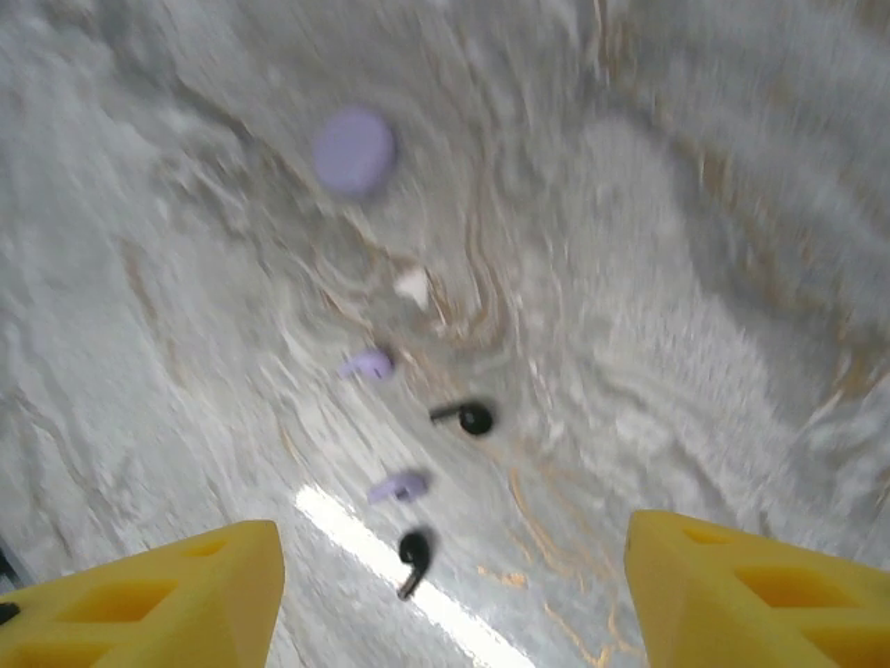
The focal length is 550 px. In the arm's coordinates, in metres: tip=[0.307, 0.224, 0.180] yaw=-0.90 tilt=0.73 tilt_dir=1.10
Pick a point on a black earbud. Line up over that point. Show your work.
Black earbud: at (415, 553)
Where the gripper would land: (579, 484)
Error right in the picture ≈ -0.078 m
Error up in the picture ≈ -0.031 m
Picture right, in the arm's axes = (cos(yaw), sin(yaw)) = (cos(-0.90), sin(-0.90)) = (0.622, -0.783)
Picture up, in the arm's axes = (-sin(yaw), cos(yaw)) = (0.783, 0.622)
Move = error right * picture right + error up * picture up = -0.078 * (0.622, -0.783) + (-0.031) * (0.783, 0.622) = (-0.073, 0.042) m
Goal = tip + move = (0.307, 0.224) + (-0.073, 0.042) = (0.234, 0.266) m
Distance to move = sqrt((-0.073)^2 + 0.042^2) = 0.084 m
Lined up before moving (within 0.02 m)? 0.084 >= 0.02, so no
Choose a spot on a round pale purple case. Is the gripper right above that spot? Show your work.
Round pale purple case: at (353, 153)
Where the gripper would land: (579, 484)
Error right in the picture ≈ -0.105 m
Error up in the picture ≈ 0.174 m
Picture right, in the arm's axes = (cos(yaw), sin(yaw)) = (cos(-0.90), sin(-0.90)) = (0.622, -0.783)
Picture up, in the arm's axes = (-sin(yaw), cos(yaw)) = (0.783, 0.622)
Move = error right * picture right + error up * picture up = -0.105 * (0.622, -0.783) + 0.174 * (0.783, 0.622) = (0.071, 0.190) m
Goal = tip + move = (0.307, 0.224) + (0.071, 0.190) = (0.378, 0.414) m
Distance to move = sqrt(0.071^2 + 0.190^2) = 0.203 m
Lined up (within 0.02 m)? 0.203 >= 0.02, so no
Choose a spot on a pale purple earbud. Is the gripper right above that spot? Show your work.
Pale purple earbud: at (376, 365)
Where the gripper would land: (579, 484)
Error right in the picture ≈ -0.097 m
Error up in the picture ≈ 0.060 m
Picture right, in the arm's axes = (cos(yaw), sin(yaw)) = (cos(-0.90), sin(-0.90)) = (0.622, -0.783)
Picture up, in the arm's axes = (-sin(yaw), cos(yaw)) = (0.783, 0.622)
Move = error right * picture right + error up * picture up = -0.097 * (0.622, -0.783) + 0.060 * (0.783, 0.622) = (-0.013, 0.113) m
Goal = tip + move = (0.307, 0.224) + (-0.013, 0.113) = (0.294, 0.337) m
Distance to move = sqrt((-0.013)^2 + 0.113^2) = 0.114 m
Lined up (within 0.02 m)? 0.114 >= 0.02, so no
